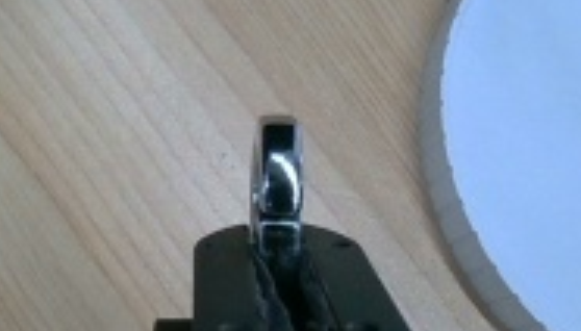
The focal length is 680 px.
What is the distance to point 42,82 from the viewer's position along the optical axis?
0.197 meters

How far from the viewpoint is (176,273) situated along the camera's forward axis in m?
0.188

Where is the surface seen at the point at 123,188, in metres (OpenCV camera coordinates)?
(-0.048, 0.007, 0.192)

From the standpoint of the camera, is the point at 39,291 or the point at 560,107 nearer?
the point at 39,291

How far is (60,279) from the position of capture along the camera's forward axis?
7.10 inches

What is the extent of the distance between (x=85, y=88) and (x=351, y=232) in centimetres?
8.9

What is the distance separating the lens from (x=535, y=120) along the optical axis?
0.213 meters

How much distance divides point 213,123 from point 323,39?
45 mm

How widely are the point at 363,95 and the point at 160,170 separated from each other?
67 mm

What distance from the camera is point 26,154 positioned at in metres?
0.190

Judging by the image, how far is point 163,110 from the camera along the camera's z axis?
20.2cm

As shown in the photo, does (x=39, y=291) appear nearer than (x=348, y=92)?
Yes

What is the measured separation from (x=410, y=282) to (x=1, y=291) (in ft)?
0.382

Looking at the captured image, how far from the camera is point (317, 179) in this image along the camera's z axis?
0.206 m

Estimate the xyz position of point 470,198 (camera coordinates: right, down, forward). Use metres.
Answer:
(0.050, 0.010, 0.199)

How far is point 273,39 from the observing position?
0.217 metres
